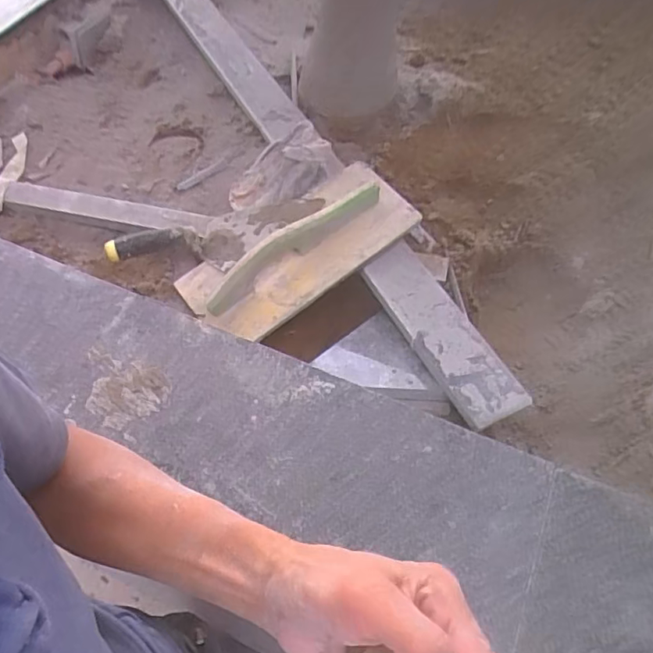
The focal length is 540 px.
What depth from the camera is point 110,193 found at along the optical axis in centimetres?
91.9

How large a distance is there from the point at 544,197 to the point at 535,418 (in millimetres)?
379

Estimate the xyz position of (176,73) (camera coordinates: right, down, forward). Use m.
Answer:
(-0.300, -0.492, 1.107)

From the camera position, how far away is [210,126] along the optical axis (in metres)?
1.02

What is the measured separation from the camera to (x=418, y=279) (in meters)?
0.77

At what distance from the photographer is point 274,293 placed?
2.483 ft

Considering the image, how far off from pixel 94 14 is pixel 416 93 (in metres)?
0.74

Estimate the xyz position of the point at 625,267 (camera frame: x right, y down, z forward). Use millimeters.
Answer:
(425, -78, 841)

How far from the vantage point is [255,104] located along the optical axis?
101.1 cm

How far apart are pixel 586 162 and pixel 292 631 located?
916mm

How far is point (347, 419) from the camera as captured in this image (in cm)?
55.6

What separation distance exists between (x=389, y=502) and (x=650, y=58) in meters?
1.11

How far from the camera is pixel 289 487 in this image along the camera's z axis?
0.50 meters

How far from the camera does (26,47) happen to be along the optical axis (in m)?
1.08

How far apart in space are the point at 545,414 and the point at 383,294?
26.2 centimetres

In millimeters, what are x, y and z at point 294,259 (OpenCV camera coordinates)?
(-47, -90, 769)

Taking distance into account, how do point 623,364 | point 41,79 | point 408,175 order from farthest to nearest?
point 41,79 → point 408,175 → point 623,364

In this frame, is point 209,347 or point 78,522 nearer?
point 78,522

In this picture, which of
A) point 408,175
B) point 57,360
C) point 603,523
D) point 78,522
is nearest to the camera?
point 78,522

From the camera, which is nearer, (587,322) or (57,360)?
(57,360)

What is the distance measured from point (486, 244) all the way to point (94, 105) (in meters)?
0.80

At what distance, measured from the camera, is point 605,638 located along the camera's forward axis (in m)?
0.45
